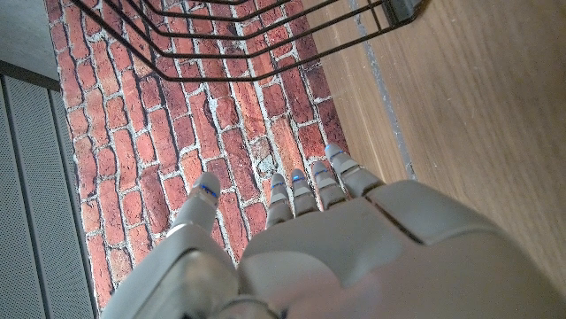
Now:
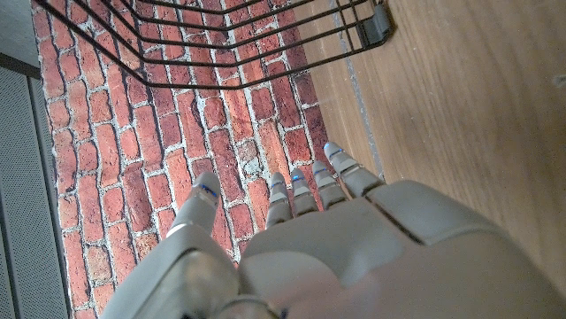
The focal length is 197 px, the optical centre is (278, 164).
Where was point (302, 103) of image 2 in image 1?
[315, 97]
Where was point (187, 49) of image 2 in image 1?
[197, 50]
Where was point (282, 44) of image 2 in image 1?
[291, 35]
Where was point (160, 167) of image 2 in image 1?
[175, 169]
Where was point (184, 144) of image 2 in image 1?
[198, 145]
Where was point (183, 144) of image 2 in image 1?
[197, 145]
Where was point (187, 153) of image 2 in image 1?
[201, 154]
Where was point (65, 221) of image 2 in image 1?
[88, 225]
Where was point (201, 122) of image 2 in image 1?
[213, 123]
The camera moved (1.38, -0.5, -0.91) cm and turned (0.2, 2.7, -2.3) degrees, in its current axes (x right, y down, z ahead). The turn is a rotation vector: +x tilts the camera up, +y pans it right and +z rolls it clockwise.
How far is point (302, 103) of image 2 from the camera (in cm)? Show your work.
In image 1: (315, 97)
Lens distortion: small
Without the rotation = (315, 97) rotated by (-0.2, -2.7, 2.3) degrees = (308, 100)
Disparity in x = 308 - 302 = 6 px, too small to triangulate
Estimated depth ≈ 55.2 cm
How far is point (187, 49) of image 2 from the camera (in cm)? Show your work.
In image 1: (197, 50)
Lens distortion: small, but non-square pixels can throw off triangulation
Estimated depth ≈ 59.2 cm
